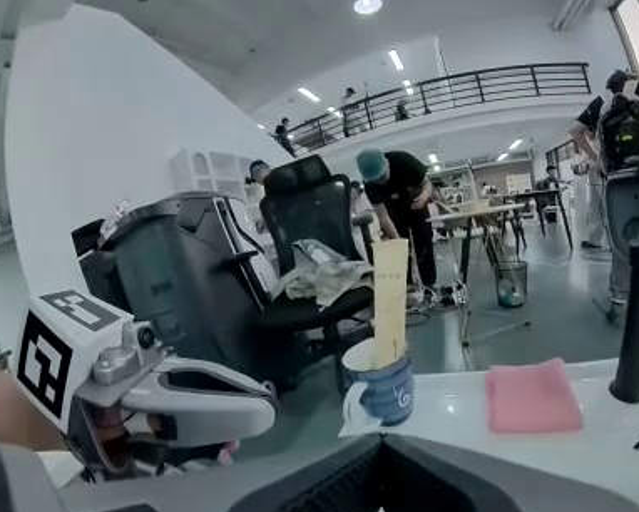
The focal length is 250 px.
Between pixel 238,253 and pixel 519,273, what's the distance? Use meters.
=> roughly 1.611 m
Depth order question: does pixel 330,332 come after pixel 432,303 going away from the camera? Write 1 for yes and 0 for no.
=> 0
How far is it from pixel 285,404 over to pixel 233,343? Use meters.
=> roughly 0.384 m
